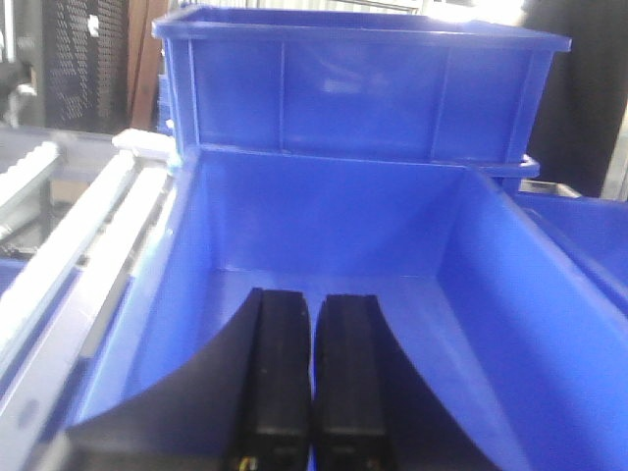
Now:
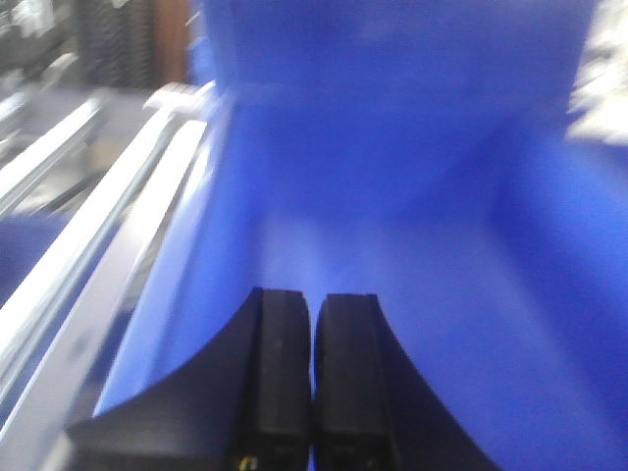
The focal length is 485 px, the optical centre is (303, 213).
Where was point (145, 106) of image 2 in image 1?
[108, 146]
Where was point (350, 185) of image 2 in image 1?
[312, 238]
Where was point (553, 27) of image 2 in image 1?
[500, 96]
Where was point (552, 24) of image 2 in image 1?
[499, 93]
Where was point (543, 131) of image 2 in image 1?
[491, 193]
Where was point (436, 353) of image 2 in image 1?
hidden
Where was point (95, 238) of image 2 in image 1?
[49, 288]
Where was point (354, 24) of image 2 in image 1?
[317, 86]
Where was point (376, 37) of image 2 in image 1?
[337, 99]
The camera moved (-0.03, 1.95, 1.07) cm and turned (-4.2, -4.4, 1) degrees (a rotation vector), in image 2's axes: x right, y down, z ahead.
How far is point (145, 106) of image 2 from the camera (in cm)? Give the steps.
In image 1: (108, 146)
Lens distortion: small
Without the rotation = (108, 146) rotated by (4.2, 4.4, -1) degrees = (147, 115)
Shift in y = 115 - 106 = 9 px, too small to triangulate
Estimated depth ≈ 95.7 cm
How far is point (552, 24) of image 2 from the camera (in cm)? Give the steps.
In image 1: (499, 93)
Lens distortion: small
Without the rotation = (499, 93) rotated by (4.2, 4.4, -1) degrees = (546, 45)
Shift in y = 45 - 24 = 21 px
Pixels from centre = 45 - 213 = -168 px
Depth = (focal length · move down - pixels from centre · move ahead) / shift = (485 · 1.95 - (-168) · 1.07) / 21 = (945.75 - (-179.76)) / 21 = 1125.51 / 21 = 53.6 cm
